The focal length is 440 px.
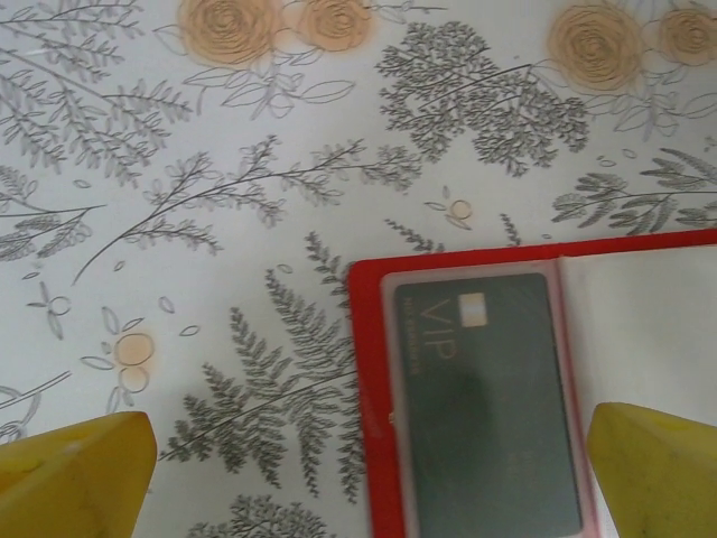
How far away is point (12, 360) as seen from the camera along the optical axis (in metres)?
0.146

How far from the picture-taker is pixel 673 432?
0.075 m

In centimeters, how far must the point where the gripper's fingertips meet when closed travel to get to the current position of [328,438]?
6.0

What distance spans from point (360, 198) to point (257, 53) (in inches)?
2.79

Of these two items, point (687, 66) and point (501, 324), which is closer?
point (501, 324)

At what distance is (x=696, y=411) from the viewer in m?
0.149

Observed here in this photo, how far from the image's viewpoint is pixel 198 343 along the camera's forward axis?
15.0 cm

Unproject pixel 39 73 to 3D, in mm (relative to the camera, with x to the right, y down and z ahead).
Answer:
(-121, -74, 162)

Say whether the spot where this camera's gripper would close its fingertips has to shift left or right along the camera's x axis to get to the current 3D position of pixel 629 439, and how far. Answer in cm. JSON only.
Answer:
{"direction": "right", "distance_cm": 4.8}

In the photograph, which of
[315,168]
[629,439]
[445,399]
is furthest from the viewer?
[315,168]

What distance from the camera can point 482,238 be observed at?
16.2 cm

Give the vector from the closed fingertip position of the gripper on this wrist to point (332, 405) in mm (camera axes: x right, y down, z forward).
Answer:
(-12, 12, 56)

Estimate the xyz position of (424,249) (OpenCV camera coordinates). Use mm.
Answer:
(23, -7, 160)

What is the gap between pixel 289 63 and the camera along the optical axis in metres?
0.168

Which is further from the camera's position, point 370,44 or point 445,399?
point 370,44

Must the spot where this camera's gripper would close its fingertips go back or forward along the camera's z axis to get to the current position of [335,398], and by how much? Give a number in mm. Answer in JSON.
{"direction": "forward", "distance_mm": 56}

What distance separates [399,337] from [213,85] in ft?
0.385

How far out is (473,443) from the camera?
14.1 cm

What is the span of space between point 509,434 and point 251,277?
0.102 meters

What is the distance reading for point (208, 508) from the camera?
14.2cm

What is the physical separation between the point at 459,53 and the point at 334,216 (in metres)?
0.084

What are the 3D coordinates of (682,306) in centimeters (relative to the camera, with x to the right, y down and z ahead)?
(11.5, 1.3, 15.5)

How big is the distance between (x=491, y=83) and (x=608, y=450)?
0.139m

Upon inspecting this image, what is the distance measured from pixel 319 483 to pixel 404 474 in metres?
0.029

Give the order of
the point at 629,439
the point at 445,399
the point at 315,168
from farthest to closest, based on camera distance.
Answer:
the point at 315,168 > the point at 445,399 > the point at 629,439

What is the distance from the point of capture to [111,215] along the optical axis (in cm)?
15.5
